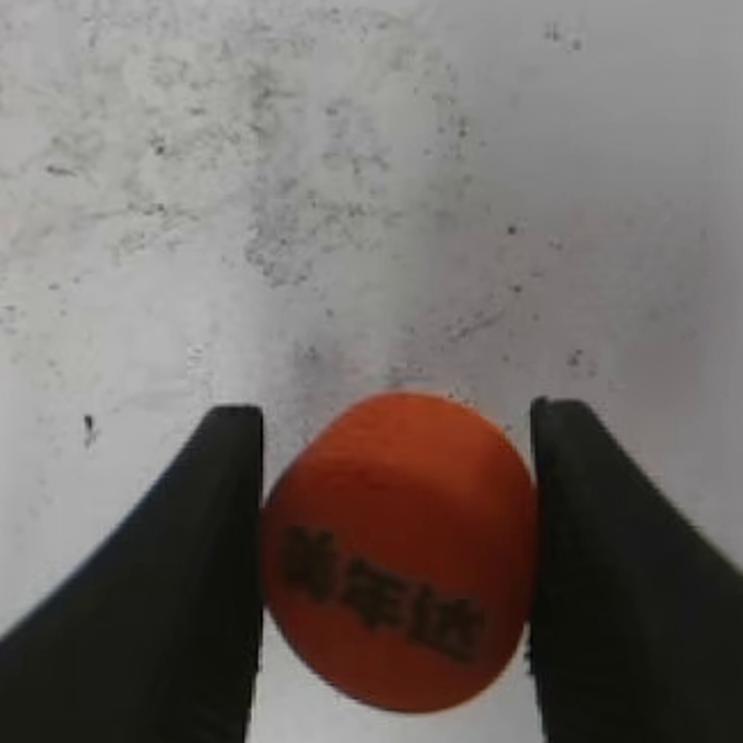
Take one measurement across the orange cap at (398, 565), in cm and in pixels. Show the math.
Physical span ≈ 3.0 cm
Opposite edges: (398, 394), (398, 712)
Apparent span = 712 - 394 = 318 px
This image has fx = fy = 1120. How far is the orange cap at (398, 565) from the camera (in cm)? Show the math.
Distance from the camera = focal length × physical span / apparent span = 1120 × 3.0 / 318 = 10.6 cm
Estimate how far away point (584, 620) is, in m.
0.090
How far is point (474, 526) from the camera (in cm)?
10.4
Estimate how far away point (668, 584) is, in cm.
8.3
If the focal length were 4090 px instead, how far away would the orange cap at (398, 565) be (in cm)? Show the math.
Distance from the camera = focal length × physical span / apparent span = 4090 × 3.0 / 318 = 38.6 cm
